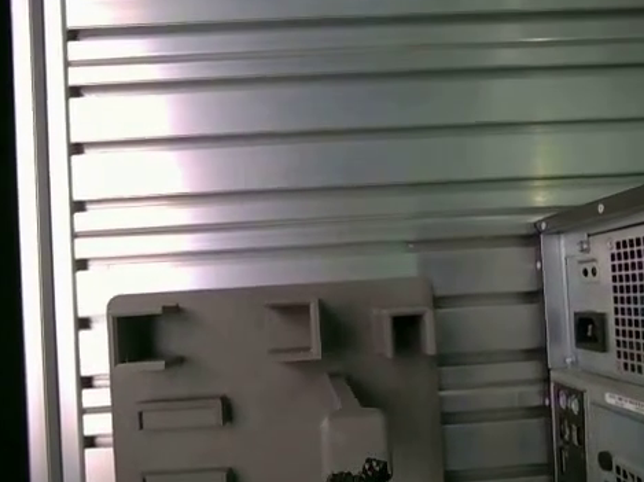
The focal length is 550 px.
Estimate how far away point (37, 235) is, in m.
0.366
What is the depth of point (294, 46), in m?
0.375
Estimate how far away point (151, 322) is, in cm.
36.1
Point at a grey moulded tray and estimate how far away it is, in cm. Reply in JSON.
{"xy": [240, 359], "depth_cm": 36.0}
